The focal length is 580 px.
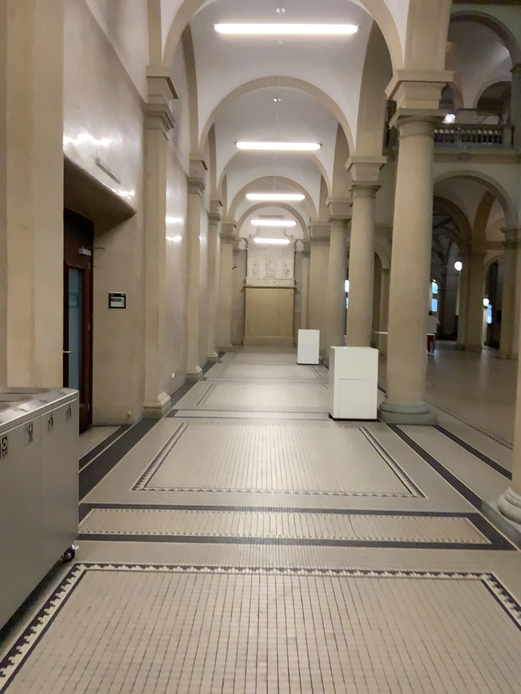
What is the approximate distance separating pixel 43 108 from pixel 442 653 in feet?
12.8

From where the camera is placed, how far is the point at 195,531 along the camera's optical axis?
3.92m

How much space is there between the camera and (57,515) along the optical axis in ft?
10.7

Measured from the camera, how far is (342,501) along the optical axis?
454 cm

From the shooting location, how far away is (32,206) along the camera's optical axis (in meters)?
3.70

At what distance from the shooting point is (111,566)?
334 centimetres

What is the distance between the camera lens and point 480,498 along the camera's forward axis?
15.0ft

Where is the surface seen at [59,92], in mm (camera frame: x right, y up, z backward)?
(-1395, 1748, -3990)

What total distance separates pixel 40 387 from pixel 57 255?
929 millimetres

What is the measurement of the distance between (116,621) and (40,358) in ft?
5.94

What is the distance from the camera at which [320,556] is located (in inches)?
140

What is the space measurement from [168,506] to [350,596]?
5.85 ft

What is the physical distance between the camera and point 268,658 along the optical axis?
97.6 inches

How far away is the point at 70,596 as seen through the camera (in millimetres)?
2969

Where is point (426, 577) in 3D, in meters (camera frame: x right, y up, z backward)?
(0.93, -1.32, -3.28)

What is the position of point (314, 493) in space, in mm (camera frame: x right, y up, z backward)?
(434, -1213, -4715)

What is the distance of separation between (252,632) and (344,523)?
5.16 ft
